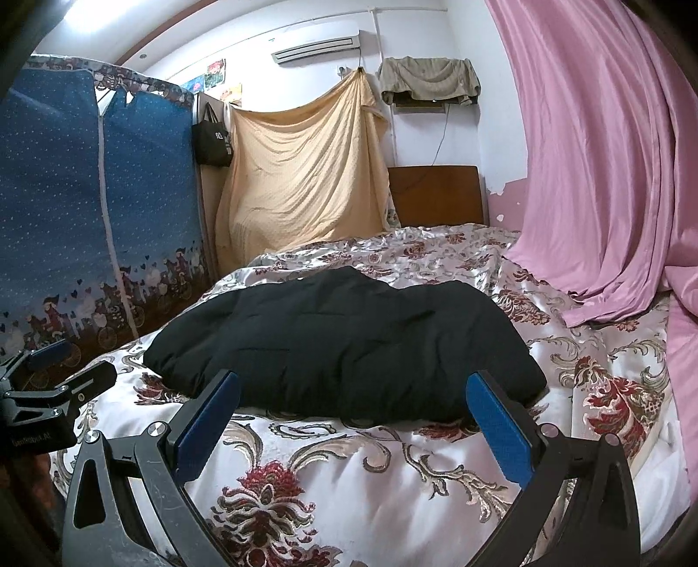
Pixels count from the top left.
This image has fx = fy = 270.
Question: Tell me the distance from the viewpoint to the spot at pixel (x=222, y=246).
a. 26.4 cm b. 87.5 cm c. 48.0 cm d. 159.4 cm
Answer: d

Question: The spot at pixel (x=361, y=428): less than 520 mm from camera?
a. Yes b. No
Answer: a

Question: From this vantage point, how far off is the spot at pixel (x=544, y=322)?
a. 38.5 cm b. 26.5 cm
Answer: a

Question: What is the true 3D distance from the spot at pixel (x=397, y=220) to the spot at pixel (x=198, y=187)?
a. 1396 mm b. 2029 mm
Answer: a

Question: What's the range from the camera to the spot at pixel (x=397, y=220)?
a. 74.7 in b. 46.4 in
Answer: a

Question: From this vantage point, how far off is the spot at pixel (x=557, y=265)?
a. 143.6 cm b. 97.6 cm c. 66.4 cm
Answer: c

